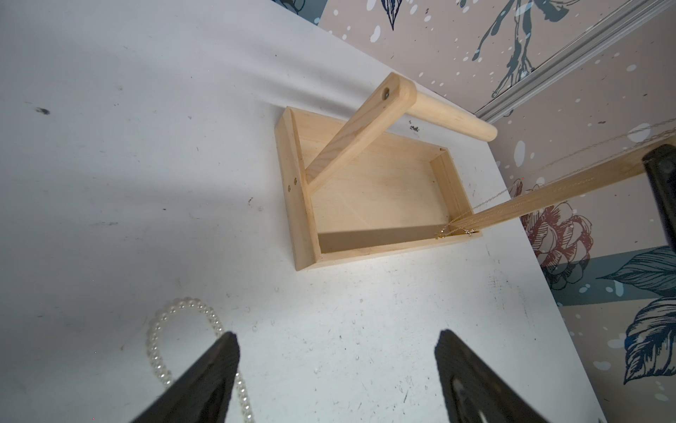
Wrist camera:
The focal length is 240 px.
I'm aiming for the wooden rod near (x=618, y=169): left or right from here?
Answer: right
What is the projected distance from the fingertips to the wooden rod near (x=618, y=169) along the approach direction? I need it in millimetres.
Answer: 166 mm
